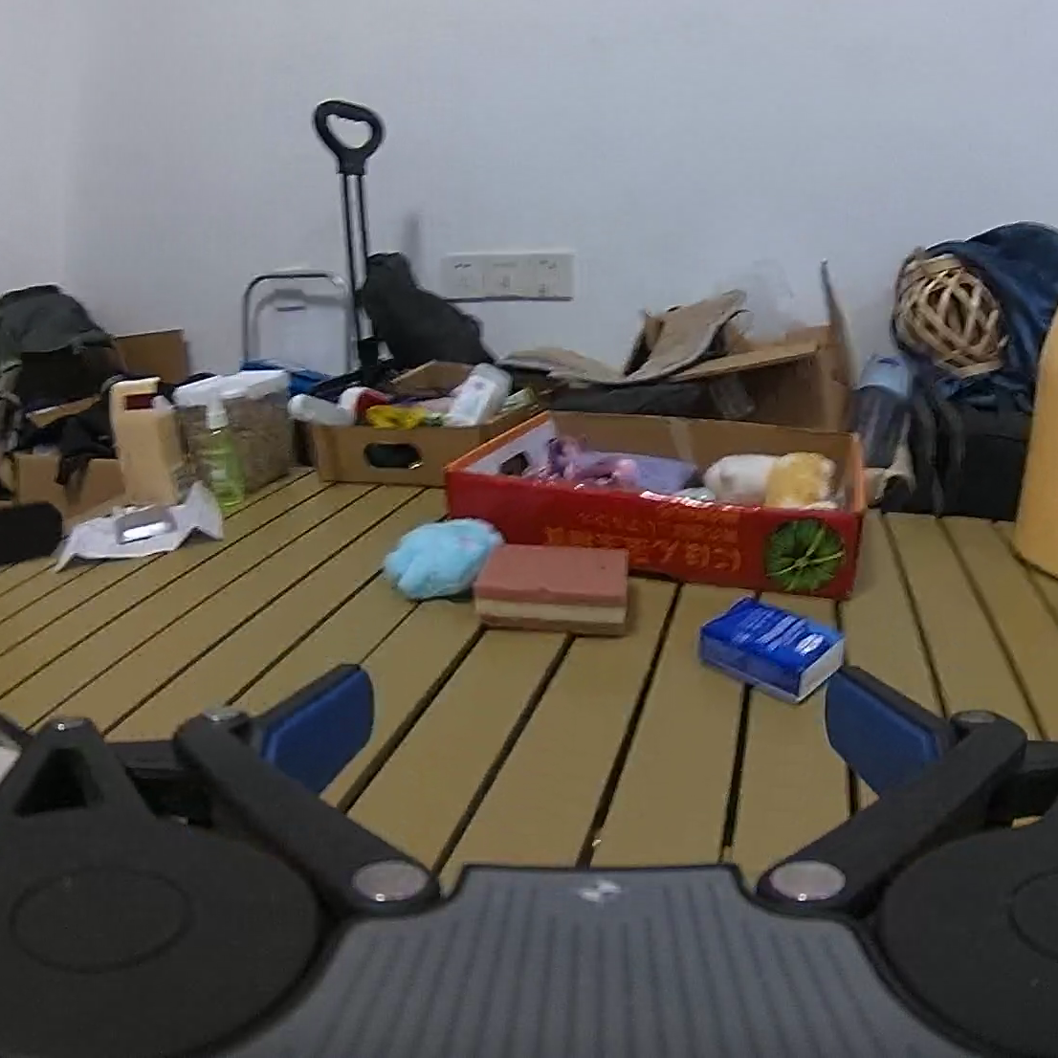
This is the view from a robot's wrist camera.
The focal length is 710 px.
For a person standing opposite the camera and facing it, which side of the blue tissue pack is the light blue fluffy puff on from their point of view, left or right? right
Counting items across the picture from one side, which side, right or left, should you count from for the blue tissue pack to be counted after the red-brown sponge? left
